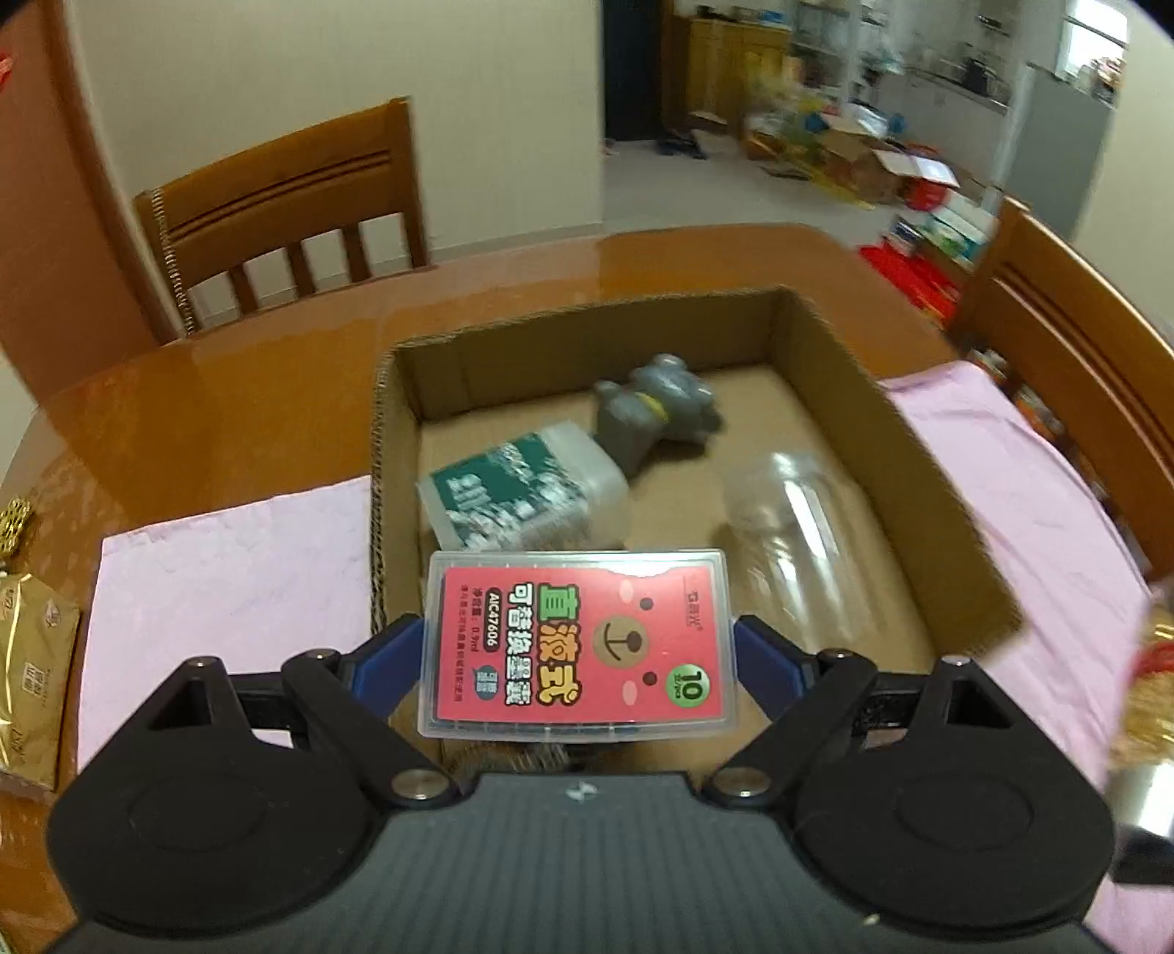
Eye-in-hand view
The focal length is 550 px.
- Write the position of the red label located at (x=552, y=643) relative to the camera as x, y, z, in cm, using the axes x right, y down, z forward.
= (-0.7, 3.8, 13.5)
